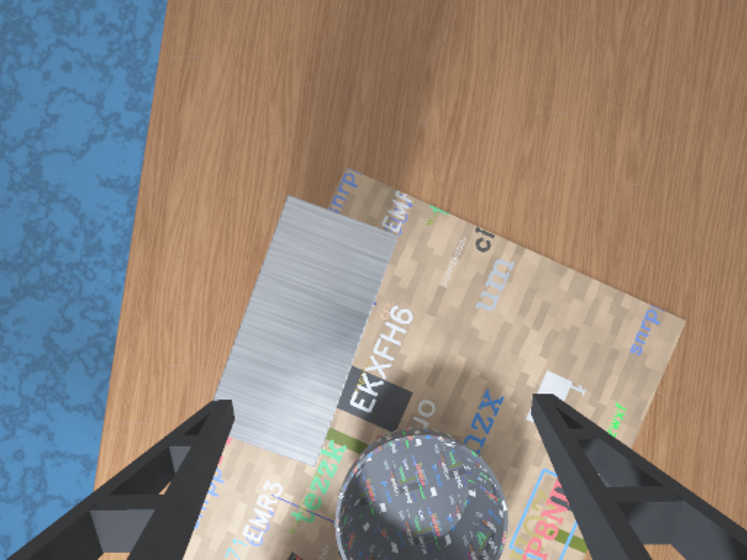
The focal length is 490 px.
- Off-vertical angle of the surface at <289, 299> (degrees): 90
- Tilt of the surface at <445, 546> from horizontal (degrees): 65
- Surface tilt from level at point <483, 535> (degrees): 78
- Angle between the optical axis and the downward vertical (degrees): 2
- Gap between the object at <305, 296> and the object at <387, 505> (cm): 5
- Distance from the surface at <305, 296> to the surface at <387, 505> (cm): 32
